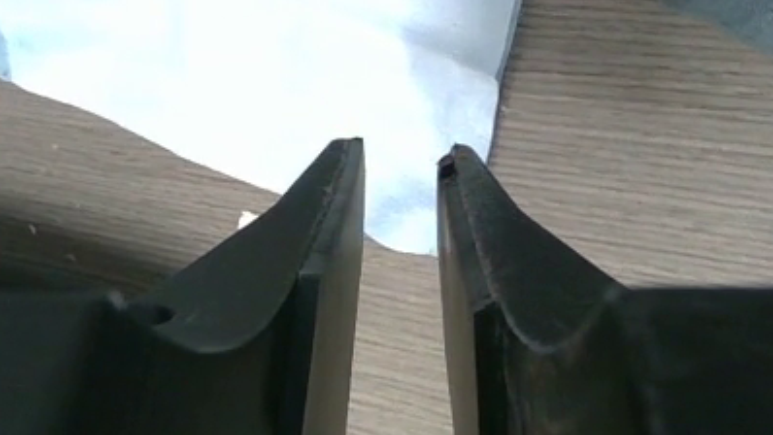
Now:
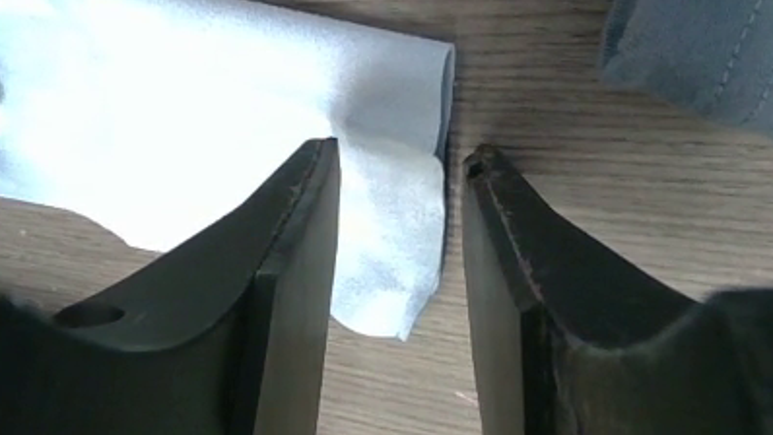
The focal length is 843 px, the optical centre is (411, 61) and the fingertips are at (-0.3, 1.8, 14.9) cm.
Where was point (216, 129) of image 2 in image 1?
[282, 44]
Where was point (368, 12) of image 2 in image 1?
out of view
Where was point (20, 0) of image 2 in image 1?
out of view
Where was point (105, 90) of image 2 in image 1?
[175, 3]
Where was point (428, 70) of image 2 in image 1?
[496, 0]
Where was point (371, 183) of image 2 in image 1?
[429, 105]
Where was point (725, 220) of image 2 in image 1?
[749, 145]
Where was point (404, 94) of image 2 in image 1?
[471, 21]
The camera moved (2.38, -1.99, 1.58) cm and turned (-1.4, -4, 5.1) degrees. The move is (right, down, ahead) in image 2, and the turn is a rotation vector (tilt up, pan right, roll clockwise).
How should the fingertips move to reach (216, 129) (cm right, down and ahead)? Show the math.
Same point in image 1: (282, 44)
Lens distortion: small
With the camera's turn undone = (282, 44) rotated by (1.4, 4, -5.1) degrees = (340, 32)
Parallax in x = 340 - 216 = 124 px
Pixels from centre = 340 - 411 = -71 px
Depth = (focal length * move right - pixels from centre * move ahead) / parallax = (843 * 2.38 - (-71) * 1.58) / 124 = (2006.34 - (-112.18)) / 124 = 2118.52 / 124 = 17.1 cm
Right of the camera = (x - centre x) * depth / focal length = (216 - 411) * 17.1 / 843 = -4.0 cm
Down from the camera = (y - centre y) * depth / focal length = (129 - 61) * 17.1 / 843 = 1.4 cm
From the fingertips = (right, down, depth) - fingertips = (-4.0, 1.4, 17.1) - (-0.3, 1.8, 14.9) = (-3.7, -0.4, 2.2) cm
Would the fingertips close on that exact spot? no
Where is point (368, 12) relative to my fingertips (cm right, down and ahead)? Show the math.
Same point in image 1: out of view, so can't triangulate
Estimated depth: about 14.5 cm
Right of the camera = (x - centre x) * depth / focal length = (368 - 411) * 14.5 / 843 = -0.7 cm
Down from the camera = (y - centre y) * depth / focal length = (12 - 61) * 14.5 / 843 = -0.8 cm
From the fingertips = (right, down, depth) - fingertips = (-0.7, -0.8, 14.5) - (-0.3, 1.8, 14.9) = (-0.4, -2.6, -0.4) cm
Would the fingertips close on that exact spot? no
